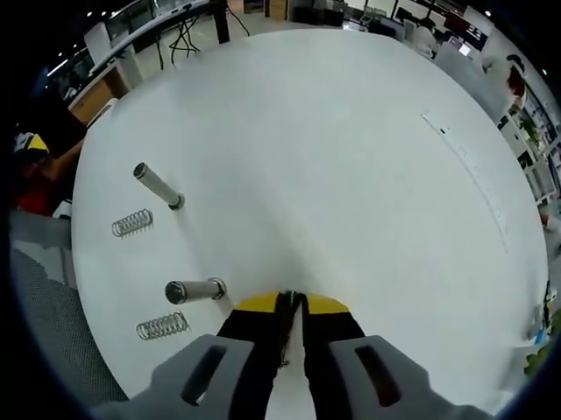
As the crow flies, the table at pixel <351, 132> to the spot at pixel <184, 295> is 8.1 in.
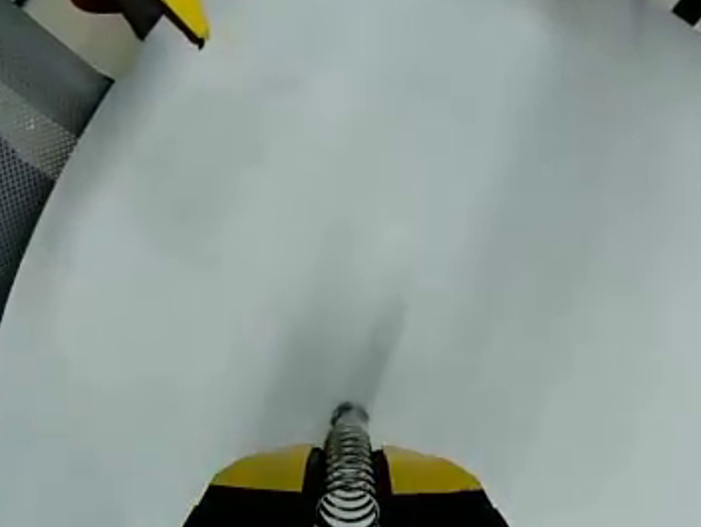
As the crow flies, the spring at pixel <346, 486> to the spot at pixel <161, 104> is 9.2 in.
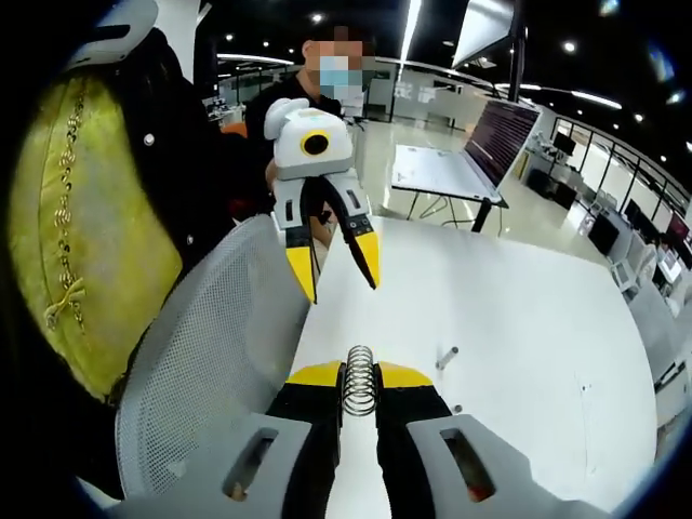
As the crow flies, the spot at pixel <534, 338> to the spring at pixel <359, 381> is 17.5 in.
